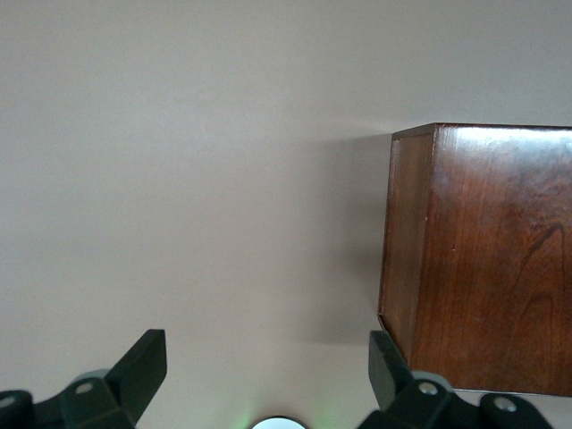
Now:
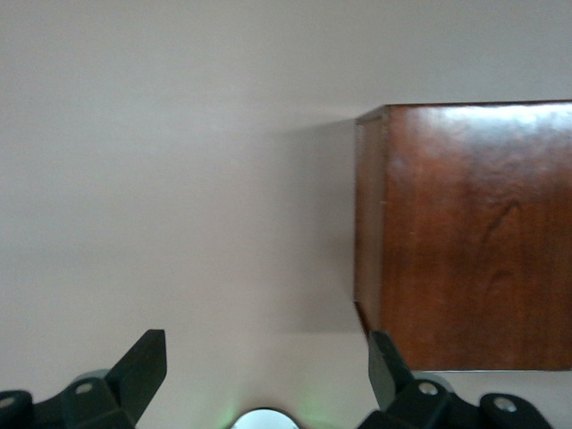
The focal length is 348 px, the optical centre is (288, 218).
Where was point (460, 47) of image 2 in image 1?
[499, 69]
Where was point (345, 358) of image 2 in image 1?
[364, 371]
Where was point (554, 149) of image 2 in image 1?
out of view
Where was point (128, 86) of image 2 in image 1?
[169, 89]
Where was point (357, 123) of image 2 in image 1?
[394, 139]
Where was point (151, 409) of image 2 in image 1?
[166, 411]
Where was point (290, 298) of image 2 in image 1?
[313, 308]
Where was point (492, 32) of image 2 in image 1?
[532, 56]
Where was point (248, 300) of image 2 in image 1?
[271, 307]
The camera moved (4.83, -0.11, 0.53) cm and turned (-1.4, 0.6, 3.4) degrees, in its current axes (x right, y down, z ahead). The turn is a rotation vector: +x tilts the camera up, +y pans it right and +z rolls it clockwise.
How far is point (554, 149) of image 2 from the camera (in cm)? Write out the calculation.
Match in image 1: out of view, so can't triangulate
Depth ≈ 39.5 cm
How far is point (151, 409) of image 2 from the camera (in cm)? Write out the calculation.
Match in image 1: (166, 411)
Lens distortion: small
With the camera's turn undone = (166, 411) rotated by (1.4, -0.6, -3.4) degrees = (175, 408)
Shift in x = 175 − 151 = 24 px
Pixels from centre = 175 − 288 = -113 px
Depth = (focal length × move right − pixels from centre × move ahead) / shift = (348 × 4.83 − (-113) × 0.53) / 24 = (1680.84 − (-59.89)) / 24 = 1740.73 / 24 = 72.5 cm
